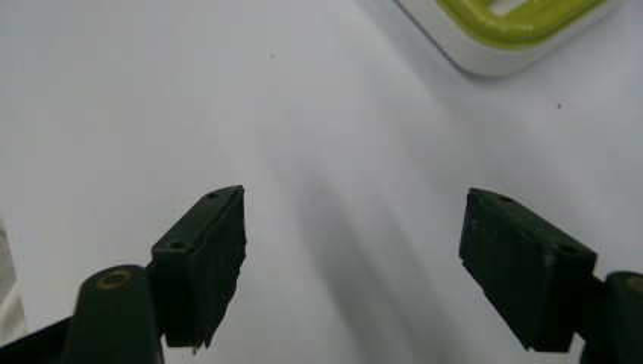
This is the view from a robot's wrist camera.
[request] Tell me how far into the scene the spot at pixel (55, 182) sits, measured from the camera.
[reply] 16.8 centimetres
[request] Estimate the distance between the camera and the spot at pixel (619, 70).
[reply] 14.1 centimetres
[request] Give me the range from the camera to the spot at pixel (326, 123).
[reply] 15.4 centimetres
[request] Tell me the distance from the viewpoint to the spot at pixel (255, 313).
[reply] 13.9 centimetres
